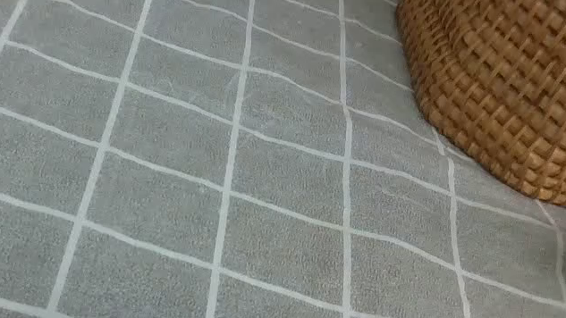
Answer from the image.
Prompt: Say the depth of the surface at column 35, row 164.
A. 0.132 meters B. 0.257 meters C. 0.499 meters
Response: B

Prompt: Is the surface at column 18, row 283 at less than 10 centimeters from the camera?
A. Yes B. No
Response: B

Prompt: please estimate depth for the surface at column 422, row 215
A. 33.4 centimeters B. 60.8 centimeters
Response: A

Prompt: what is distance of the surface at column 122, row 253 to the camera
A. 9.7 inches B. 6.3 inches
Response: A

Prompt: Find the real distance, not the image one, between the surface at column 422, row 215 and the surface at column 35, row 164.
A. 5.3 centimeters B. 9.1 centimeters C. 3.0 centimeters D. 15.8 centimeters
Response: D

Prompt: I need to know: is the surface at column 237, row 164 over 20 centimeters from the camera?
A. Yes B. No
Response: A

